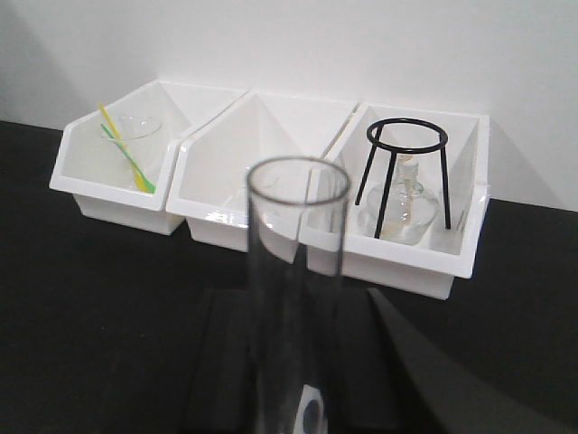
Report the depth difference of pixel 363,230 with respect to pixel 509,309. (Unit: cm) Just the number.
9.5
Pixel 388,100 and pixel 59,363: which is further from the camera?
pixel 388,100
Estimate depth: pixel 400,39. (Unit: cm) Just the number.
53.4
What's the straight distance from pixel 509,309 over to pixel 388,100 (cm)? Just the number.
28.7
